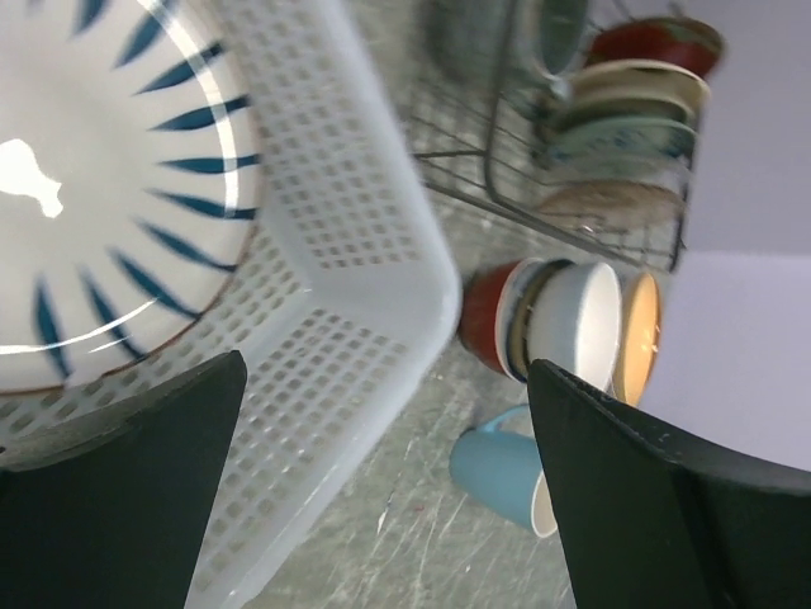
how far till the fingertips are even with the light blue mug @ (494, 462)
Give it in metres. Around 0.105 m to go.
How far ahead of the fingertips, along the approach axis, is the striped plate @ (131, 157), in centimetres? Approximately 11.6 cm.
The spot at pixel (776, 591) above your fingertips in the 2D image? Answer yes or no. No.
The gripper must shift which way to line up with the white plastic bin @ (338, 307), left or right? Left, I think.
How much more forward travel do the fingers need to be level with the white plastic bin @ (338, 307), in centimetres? 13.1 cm more.
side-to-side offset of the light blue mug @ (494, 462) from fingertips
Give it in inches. I'd say 3.6 in to the right.
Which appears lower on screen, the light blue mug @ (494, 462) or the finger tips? The light blue mug @ (494, 462) is lower in the frame.
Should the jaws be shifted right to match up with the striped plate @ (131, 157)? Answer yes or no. No.
